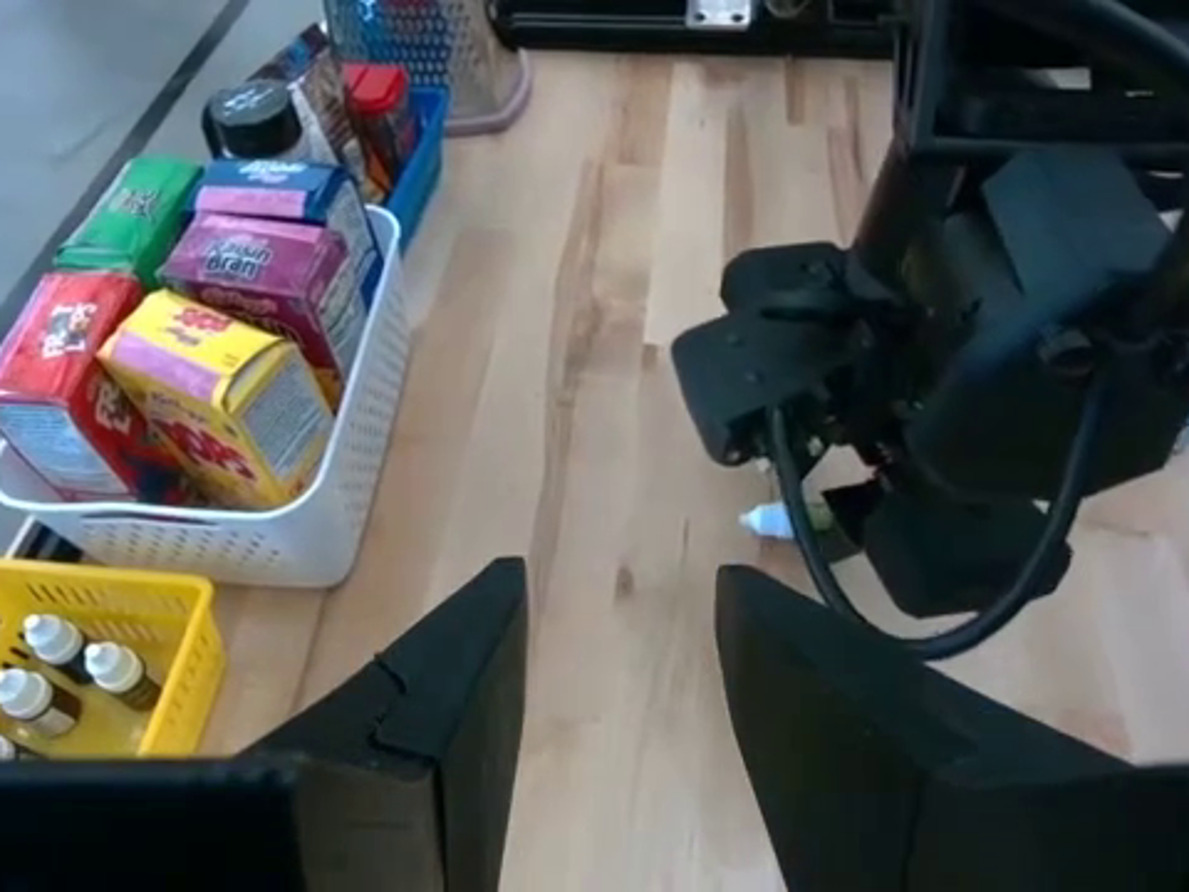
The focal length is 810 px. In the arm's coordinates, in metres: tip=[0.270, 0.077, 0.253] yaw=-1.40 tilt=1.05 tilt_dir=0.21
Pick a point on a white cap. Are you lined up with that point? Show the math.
White cap: pixel (23, 692)
Where the gripper would land if lowered straight down: below the image
Error right in the image ≈ -0.243 m
Error up in the image ≈ 0.080 m
Image right, in the arm's axes = (cos(yaw), sin(yaw)) = (cos(-1.40), sin(-1.40)) = (0.170, -0.985)
Image up, in the arm's axes = (-sin(yaw), cos(yaw)) = (0.985, 0.170)
Move = error right × image right + error up × image up = -0.243 × (0.170, -0.985) + 0.080 × (0.985, 0.170) = (0.037, 0.253) m
New position = tip + move = (0.270, 0.077) + (0.037, 0.253) = (0.307, 0.330) m
Distance to move = √(0.037² + 0.253²) = 0.256 m
Lined up (within 0.02 m)? 0.256 ≥ 0.02, so no
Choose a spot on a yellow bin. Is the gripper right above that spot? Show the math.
Yellow bin: pixel (137, 608)
Where the gripper would land if lowered straight down: below the image
Error right in the image ≈ -0.206 m
Error up in the image ≈ 0.117 m
Image right, in the arm's axes = (cos(yaw), sin(yaw)) = (cos(-1.40), sin(-1.40)) = (0.170, -0.985)
Image up, in the arm's axes = (-sin(yaw), cos(yaw)) = (0.985, 0.170)
Move = error right × image right + error up × image up = -0.206 × (0.170, -0.985) + 0.117 × (0.985, 0.170) = (0.080, 0.223) m
New position = tip + move = (0.270, 0.077) + (0.080, 0.223) = (0.350, 0.300) m
Distance to move = √(0.080² + 0.223²) = 0.237 m
Lined up (within 0.02 m)? 0.237 ≥ 0.02, so no
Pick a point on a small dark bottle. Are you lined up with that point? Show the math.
Small dark bottle: pixel (55, 640)
Where the gripper would land if lowered straight down: below the image
Error right in the image ≈ -0.237 m
Error up in the image ≈ 0.103 m
Image right, in the arm's axes = (cos(yaw), sin(yaw)) = (cos(-1.40), sin(-1.40)) = (0.170, -0.985)
Image up, in the arm's axes = (-sin(yaw), cos(yaw)) = (0.985, 0.170)
Move = error right × image right + error up × image up = -0.237 × (0.170, -0.985) + 0.103 × (0.985, 0.170) = (0.061, 0.251) m
New position = tip + move = (0.270, 0.077) + (0.061, 0.251) = (0.331, 0.328) m
Distance to move = √(0.061² + 0.251²) = 0.258 m
Lined up (within 0.02 m)? 0.258 ≥ 0.02, so no
